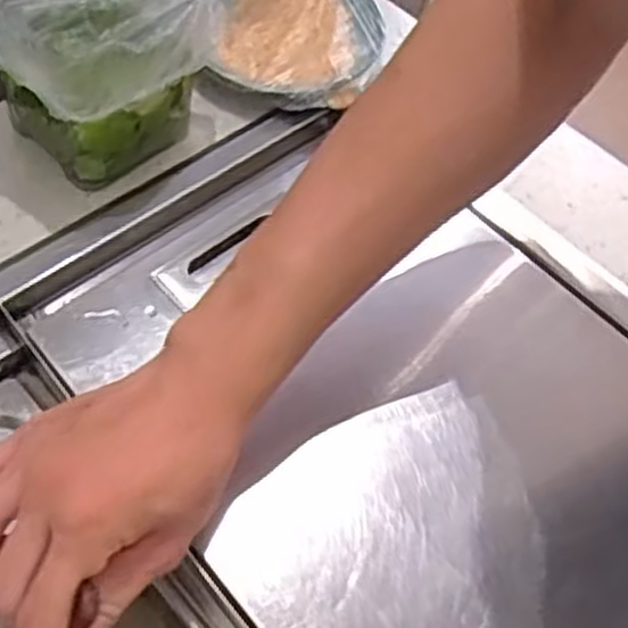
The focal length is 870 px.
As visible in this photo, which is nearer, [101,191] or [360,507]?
[360,507]

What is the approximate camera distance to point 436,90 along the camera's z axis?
399 millimetres

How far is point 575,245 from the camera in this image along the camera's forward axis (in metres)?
0.562

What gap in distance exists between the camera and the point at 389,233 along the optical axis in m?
0.407

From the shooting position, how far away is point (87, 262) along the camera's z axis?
51.8 centimetres

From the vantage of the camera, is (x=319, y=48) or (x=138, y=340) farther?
(x=319, y=48)

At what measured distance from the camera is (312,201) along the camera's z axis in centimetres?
40.3

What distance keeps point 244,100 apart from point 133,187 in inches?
4.01

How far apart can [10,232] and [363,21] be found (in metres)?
0.293

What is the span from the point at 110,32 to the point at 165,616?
12.07 inches

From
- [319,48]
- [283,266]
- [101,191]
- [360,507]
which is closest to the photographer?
[283,266]

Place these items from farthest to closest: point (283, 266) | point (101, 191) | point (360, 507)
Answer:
point (101, 191) > point (360, 507) > point (283, 266)

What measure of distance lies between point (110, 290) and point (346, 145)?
0.174 metres

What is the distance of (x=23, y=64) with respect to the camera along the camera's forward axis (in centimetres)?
46.8

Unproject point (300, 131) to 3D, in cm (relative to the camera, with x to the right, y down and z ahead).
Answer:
(-0.9, -12.4, 58.8)

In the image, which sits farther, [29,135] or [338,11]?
[338,11]

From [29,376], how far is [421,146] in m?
0.267

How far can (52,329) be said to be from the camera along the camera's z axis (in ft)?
1.567

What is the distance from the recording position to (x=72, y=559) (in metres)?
0.357

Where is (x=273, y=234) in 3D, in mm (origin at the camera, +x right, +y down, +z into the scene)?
(-19, -37, 407)

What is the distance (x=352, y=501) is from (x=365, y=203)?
0.498ft

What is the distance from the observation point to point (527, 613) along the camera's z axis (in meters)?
0.435

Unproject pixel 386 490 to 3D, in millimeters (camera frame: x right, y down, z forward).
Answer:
(35, 88, 455)
